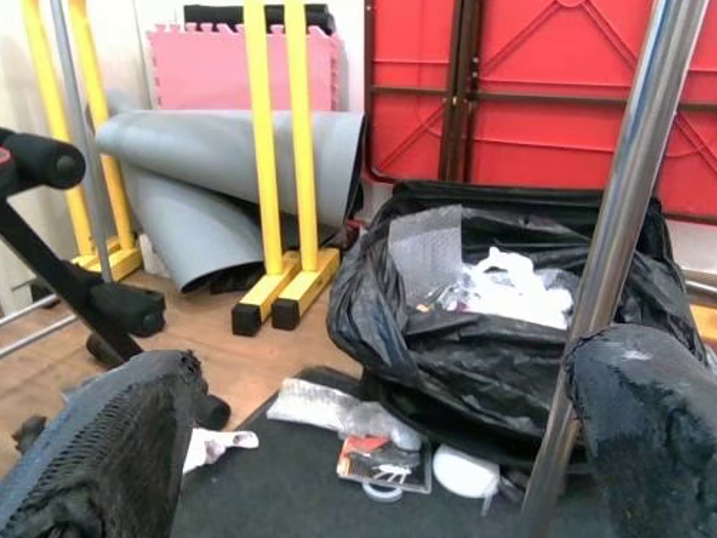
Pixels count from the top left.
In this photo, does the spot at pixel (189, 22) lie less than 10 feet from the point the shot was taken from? yes
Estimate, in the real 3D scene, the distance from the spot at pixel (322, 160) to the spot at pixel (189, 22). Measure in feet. around 2.0 feet
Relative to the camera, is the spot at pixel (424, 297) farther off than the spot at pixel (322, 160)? no
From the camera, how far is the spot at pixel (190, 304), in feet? around 4.4 feet
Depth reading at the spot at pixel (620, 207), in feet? around 0.7 feet
